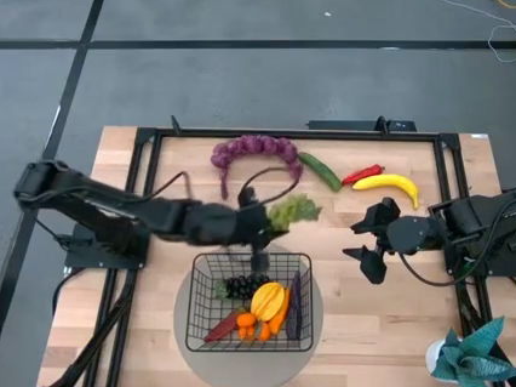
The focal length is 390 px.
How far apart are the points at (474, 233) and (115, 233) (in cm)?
75.9
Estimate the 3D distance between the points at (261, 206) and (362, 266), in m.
0.224
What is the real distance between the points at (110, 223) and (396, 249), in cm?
63.4
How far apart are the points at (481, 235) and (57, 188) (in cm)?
72.9
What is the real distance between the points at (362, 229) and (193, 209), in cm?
37.0
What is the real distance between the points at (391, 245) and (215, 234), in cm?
34.0
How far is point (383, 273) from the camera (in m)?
0.747
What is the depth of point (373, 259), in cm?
73.4
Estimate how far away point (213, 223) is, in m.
0.665
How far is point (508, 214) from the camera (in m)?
0.660
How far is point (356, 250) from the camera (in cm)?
79.3
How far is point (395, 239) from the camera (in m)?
0.664
